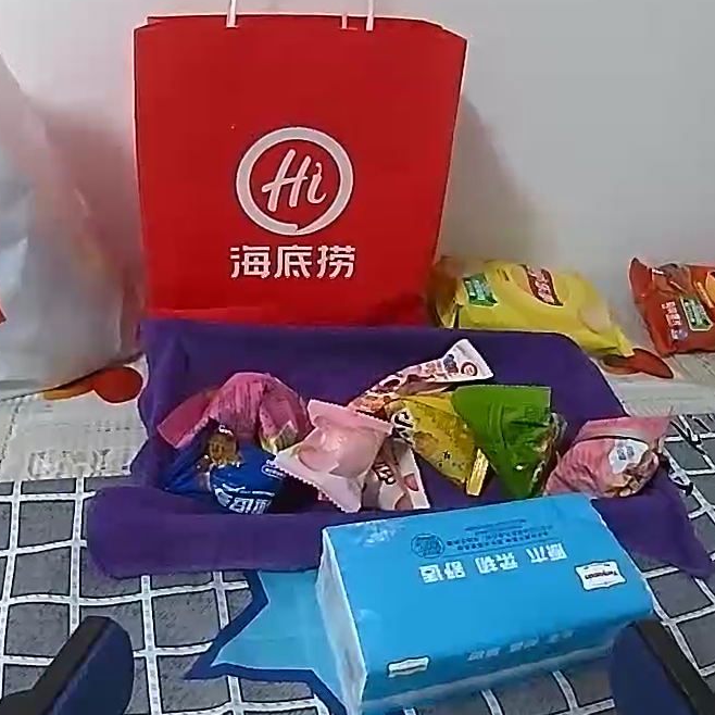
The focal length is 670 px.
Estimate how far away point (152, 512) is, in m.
0.35
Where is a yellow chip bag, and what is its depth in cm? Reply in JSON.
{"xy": [483, 295], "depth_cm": 57.7}
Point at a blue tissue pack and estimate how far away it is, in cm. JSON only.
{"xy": [447, 603], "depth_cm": 30.4}
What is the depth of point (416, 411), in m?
0.43
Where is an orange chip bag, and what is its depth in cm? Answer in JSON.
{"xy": [694, 310], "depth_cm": 64.0}
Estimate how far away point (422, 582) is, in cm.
31.1
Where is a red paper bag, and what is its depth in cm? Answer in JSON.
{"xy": [289, 138], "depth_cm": 43.4}
